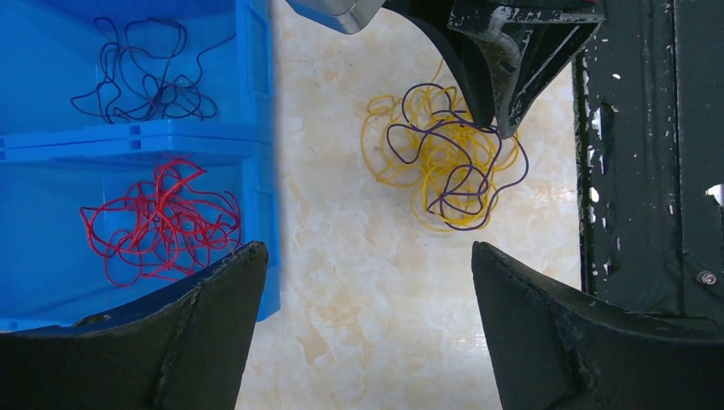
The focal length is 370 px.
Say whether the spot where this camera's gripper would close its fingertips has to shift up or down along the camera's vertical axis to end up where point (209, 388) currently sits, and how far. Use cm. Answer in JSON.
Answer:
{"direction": "down", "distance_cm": 2.9}

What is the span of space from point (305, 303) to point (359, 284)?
0.060m

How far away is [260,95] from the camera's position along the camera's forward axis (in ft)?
1.037

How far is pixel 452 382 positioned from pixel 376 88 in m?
0.276

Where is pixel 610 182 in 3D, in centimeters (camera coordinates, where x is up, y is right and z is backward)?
(1.8, 19.6, -29.5)

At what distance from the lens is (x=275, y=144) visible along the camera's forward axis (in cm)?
36.3

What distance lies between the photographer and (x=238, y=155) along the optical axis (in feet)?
0.977

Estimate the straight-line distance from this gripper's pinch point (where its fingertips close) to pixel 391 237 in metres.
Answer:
0.193

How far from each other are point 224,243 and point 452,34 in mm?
299

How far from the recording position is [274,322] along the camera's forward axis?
14.64 inches

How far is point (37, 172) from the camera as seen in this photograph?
0.341m

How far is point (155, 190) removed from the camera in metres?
0.394

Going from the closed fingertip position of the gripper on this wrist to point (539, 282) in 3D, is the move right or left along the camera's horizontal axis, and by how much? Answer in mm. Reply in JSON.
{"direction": "right", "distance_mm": 46}

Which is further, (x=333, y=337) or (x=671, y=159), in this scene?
(x=333, y=337)

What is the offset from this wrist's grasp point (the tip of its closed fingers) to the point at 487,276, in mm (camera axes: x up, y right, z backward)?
(-6, 42, 20)

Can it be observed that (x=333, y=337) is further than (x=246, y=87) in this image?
Yes

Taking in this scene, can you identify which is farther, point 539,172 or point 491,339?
point 539,172

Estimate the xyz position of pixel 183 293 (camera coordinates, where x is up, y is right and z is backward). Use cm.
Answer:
(-2.2, -4.6, -9.2)

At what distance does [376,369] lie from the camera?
349 mm

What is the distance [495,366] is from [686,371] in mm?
79

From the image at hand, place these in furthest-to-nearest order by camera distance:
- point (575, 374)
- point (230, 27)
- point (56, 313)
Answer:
point (230, 27) → point (56, 313) → point (575, 374)

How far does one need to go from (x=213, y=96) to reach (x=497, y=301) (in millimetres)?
352

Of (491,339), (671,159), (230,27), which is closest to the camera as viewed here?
(491,339)

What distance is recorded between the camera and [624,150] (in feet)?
0.956

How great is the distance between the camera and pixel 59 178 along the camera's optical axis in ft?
1.182

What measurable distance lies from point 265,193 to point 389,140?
0.397 ft

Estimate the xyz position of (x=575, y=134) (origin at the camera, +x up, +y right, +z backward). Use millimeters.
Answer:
(58, 171, -301)
